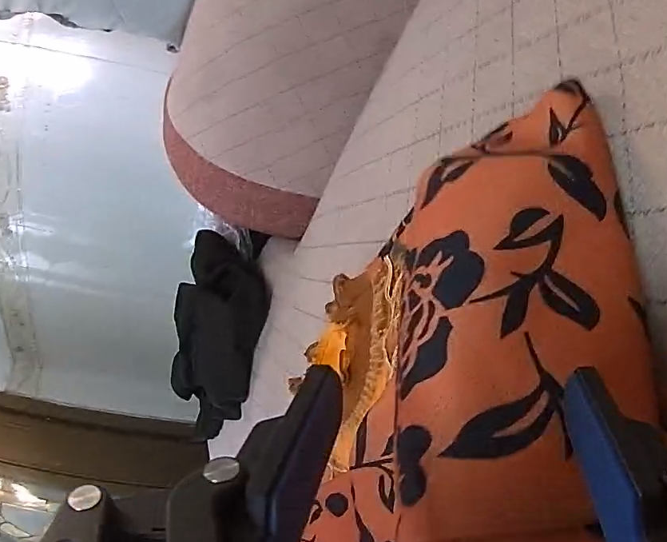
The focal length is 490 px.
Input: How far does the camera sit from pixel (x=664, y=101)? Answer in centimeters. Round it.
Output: 14 cm
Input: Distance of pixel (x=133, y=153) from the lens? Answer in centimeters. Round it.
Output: 83 cm
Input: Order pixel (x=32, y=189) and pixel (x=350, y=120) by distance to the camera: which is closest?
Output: Pixel (x=350, y=120)
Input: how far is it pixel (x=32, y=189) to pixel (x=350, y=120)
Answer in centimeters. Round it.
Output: 71 cm
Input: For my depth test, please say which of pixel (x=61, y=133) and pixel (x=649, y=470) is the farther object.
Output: Pixel (x=61, y=133)
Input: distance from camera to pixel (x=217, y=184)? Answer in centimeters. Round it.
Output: 56 cm
